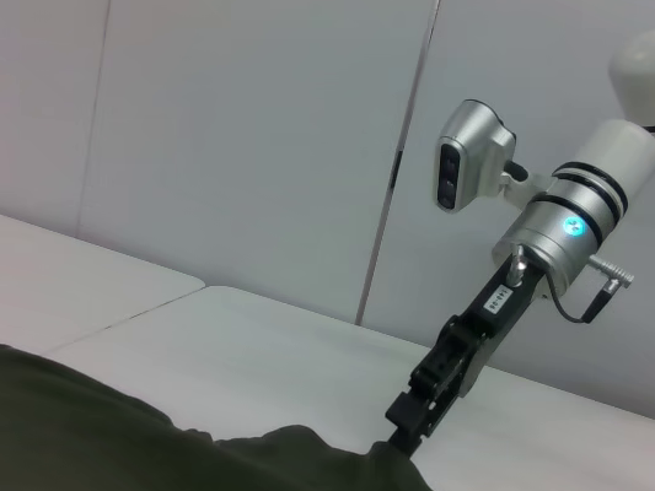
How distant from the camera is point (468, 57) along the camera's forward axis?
2.553 feet

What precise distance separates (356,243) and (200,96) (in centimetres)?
24.5

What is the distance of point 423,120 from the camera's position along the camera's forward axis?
799 mm

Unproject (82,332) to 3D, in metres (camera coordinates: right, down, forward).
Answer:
(-0.211, 0.075, 0.642)

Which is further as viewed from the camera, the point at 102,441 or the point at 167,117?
the point at 167,117

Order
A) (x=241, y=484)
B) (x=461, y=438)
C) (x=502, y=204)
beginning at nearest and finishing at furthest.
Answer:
(x=241, y=484) → (x=461, y=438) → (x=502, y=204)

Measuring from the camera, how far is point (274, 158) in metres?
0.84

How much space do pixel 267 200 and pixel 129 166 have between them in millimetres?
176

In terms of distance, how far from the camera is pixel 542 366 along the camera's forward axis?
2.628 feet

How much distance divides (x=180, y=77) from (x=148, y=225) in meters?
0.18

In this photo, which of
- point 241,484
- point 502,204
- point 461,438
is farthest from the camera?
point 502,204

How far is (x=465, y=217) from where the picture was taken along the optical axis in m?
0.80

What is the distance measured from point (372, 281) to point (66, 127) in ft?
1.36

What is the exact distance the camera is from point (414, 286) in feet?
2.71

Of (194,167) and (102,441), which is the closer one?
(102,441)

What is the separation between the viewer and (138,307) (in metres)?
0.73

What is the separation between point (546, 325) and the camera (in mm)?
794

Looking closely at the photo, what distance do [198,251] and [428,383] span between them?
451 millimetres

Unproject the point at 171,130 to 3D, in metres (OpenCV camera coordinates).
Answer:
(-0.182, -0.134, 0.868)

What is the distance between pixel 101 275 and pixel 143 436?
35.8 cm

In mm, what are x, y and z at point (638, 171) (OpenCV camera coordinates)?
(223, -54, 552)

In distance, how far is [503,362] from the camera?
0.81 m
